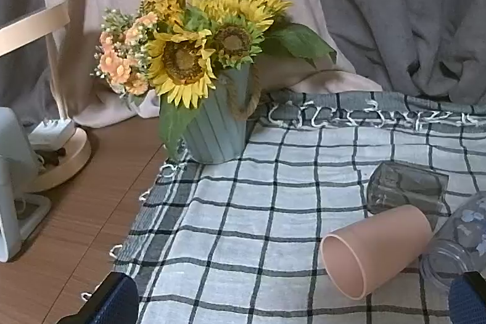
(1) Edge to edge, how wide is the pink cup seen at 370,250? Round it.
Solution: Looks like 0.06 meters.
(2) Work out how far the sunflower vase seen at 216,134 is from the pink cup seen at 370,250. Round it.
Solution: About 0.30 meters.
(3) Which of these two is further from the camera: the lamp seen at 58,134, the pink cup seen at 370,250?
Solution: I'd go with the lamp.
(4) I want to know how far the sunflower vase seen at 216,134 is from the camera. Round it.
Solution: I'd estimate 0.55 meters.
